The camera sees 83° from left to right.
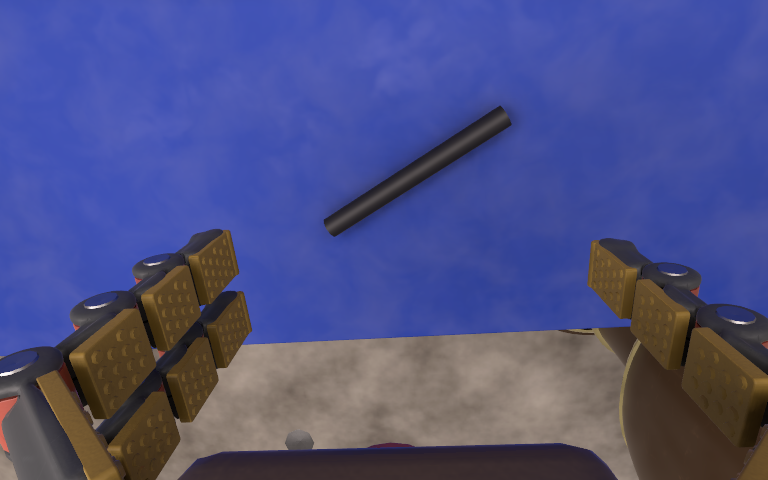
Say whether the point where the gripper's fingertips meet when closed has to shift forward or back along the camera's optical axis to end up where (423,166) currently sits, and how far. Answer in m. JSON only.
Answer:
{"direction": "forward", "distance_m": 0.138}

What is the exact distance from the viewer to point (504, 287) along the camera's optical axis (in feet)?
1.161

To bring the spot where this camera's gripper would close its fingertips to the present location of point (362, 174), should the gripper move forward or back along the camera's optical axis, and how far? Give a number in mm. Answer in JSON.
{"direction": "forward", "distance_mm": 158}

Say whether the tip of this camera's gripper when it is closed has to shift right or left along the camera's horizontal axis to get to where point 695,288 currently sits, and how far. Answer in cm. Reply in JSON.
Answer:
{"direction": "right", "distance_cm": 8.0}

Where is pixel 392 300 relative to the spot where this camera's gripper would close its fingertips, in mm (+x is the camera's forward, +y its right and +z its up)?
(195, -3, -38)

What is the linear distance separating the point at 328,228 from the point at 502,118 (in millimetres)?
145

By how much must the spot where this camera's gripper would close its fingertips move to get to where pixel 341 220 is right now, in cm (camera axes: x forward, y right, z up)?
(15.5, -4.2, 2.6)

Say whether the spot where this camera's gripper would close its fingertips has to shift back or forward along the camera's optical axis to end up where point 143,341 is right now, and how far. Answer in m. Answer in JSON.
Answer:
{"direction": "back", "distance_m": 0.056}

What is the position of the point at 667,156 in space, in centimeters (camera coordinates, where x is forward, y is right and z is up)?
(31.2, 20.2, 6.0)

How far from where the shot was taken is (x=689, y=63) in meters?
0.290

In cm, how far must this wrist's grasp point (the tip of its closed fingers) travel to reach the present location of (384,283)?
19.1

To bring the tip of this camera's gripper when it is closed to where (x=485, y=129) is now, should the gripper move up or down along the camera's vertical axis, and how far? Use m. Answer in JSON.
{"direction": "up", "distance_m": 0.087}

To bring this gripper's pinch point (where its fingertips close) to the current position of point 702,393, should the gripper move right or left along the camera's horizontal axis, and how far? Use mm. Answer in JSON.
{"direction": "right", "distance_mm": 65}

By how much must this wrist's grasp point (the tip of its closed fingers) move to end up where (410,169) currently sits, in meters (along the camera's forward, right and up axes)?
(0.141, 0.009, 0.062)

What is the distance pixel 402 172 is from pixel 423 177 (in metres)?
0.015

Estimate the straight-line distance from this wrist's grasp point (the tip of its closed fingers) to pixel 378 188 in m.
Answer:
0.156

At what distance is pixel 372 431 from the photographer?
147.8 cm

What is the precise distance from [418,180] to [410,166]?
0.037ft

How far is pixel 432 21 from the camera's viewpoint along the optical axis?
287 mm

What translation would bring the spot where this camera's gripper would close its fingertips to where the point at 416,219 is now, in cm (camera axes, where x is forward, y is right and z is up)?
(16.8, 1.5, 2.8)
